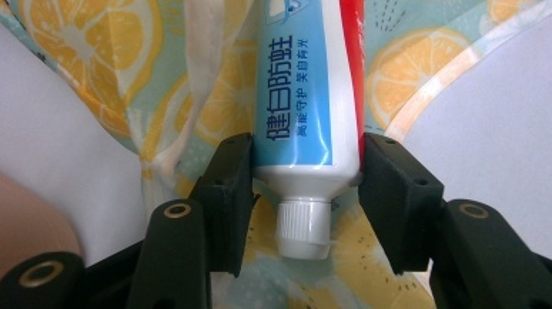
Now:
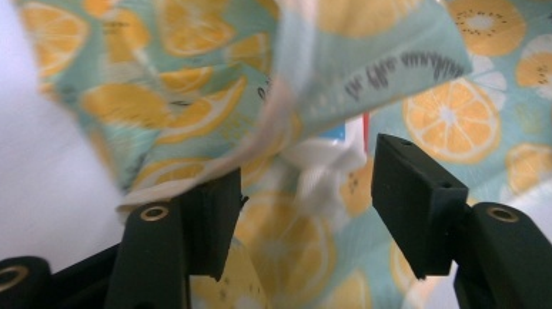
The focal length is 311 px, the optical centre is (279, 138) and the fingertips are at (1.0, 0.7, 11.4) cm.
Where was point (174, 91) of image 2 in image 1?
out of view
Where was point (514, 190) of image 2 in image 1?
[493, 20]
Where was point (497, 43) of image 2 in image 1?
out of view
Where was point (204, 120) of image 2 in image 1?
out of view
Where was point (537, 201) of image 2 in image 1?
[516, 29]
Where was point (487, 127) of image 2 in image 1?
out of view
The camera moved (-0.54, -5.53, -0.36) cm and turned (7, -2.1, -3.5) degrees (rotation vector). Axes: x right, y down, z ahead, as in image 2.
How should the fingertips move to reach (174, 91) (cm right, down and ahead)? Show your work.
Match in image 1: out of view, so can't triangulate
Depth by eye ≈ 15.7 cm
Right of the camera = (x − centre x) × depth ÷ focal length = (174 − 279) × 15.7 ÷ 311 = -5.3 cm
Down from the camera = (y − centre y) × depth ÷ focal length = (91 − 138) × 15.7 ÷ 311 = -2.4 cm
Offset = (right, down, depth) − fingertips = (-5.3, -2.4, 15.7) − (1.0, 0.7, 11.4) = (-6.3, -3.1, 4.3) cm
Between the fingers? no
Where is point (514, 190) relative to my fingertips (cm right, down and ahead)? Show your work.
Match in image 1: (493, 20)
Lens distortion: small
Corrected for the turn = (493, 20) rotated by (-7, 2.1, 3.5) degrees = (508, 73)
Disparity in y = 73 − 190 = -117 px
Pixels from centre = 73 − 138 = -65 px
Depth = (focal length × move down − pixels from centre × move ahead) ÷ disparity = (311 × (-5.53) − (-65) × (-0.36)) ÷ (-117) = (-1719.83 − 23.4) ÷ (-117) = -1743.23 ÷ (-117) = 14.9 cm
Right of the camera = (x − centre x) × depth ÷ focal length = (514 − 279) × 14.9 ÷ 311 = 11.3 cm
Down from the camera = (y − centre y) × depth ÷ focal length = (190 − 138) × 14.9 ÷ 311 = 2.5 cm
Offset = (right, down, depth) − fingertips = (11.3, 2.5, 14.9) − (1.0, 0.7, 11.4) = (10.3, 1.8, 3.5) cm
Between the fingers? no
